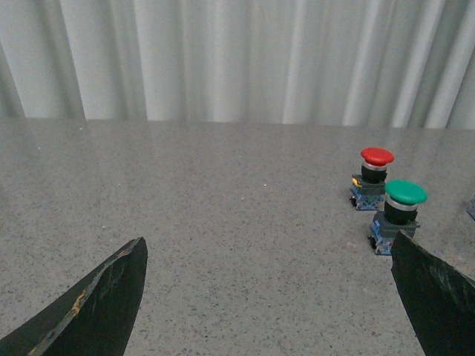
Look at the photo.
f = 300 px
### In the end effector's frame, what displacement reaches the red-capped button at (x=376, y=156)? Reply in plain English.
Using the gripper's own axes, the move from the fingertips to the red-capped button at (x=376, y=156) is 16.0 centimetres right, 8.1 centimetres down and 24.7 centimetres forward.

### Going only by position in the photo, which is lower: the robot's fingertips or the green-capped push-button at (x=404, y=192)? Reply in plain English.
In the photo, the robot's fingertips appear lower than the green-capped push-button at (x=404, y=192).

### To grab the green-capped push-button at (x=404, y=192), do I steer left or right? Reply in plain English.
The green-capped push-button at (x=404, y=192) is positioned to the gripper's right.

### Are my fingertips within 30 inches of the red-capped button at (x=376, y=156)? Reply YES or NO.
YES

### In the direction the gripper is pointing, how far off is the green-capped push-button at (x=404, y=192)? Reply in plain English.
Only counting the approach direction, the green-capped push-button at (x=404, y=192) is forward of the fingertip plane by 16.3 centimetres.

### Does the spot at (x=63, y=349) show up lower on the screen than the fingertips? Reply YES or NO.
YES.

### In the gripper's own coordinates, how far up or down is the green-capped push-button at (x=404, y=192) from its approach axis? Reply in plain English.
The up/down offset of the green-capped push-button at (x=404, y=192) from the tool axis, in the gripper frame, is 8.1 centimetres down.

